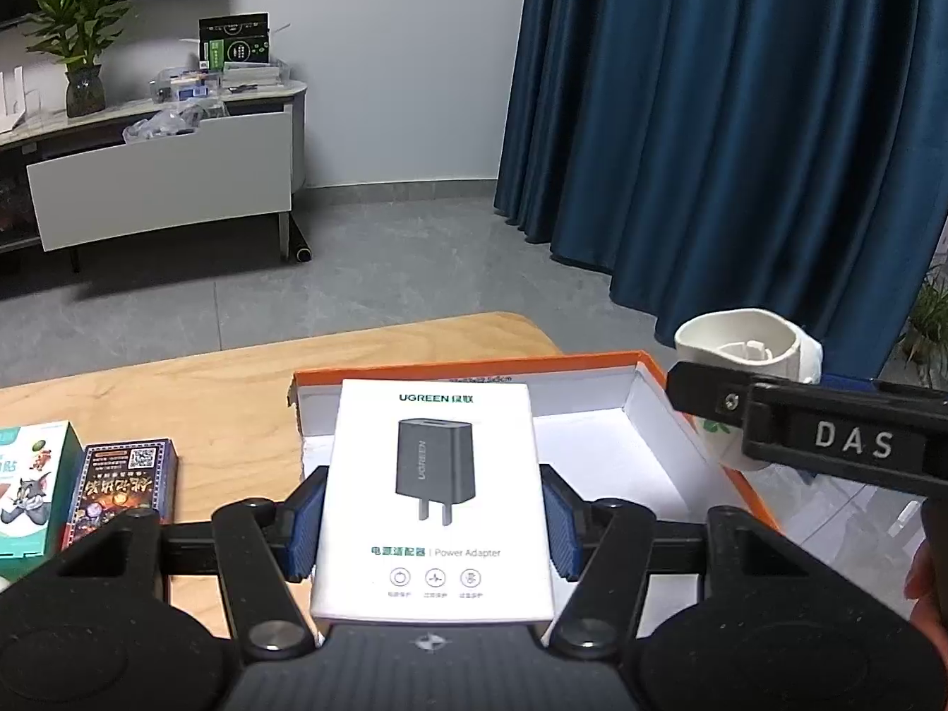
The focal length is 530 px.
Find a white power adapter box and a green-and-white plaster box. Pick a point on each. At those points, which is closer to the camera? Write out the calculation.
White power adapter box: at (433, 496), depth ≈ 12.5 cm
Green-and-white plaster box: at (17, 496), depth ≈ 20.9 cm
Comparison: 12.5 < 20.9
Closer: white power adapter box
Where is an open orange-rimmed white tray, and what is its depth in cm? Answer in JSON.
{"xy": [642, 394], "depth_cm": 33.2}
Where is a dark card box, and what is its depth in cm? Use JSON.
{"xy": [123, 486], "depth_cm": 24.3}
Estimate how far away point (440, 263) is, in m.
1.391
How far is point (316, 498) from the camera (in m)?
0.122
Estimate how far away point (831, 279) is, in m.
0.791
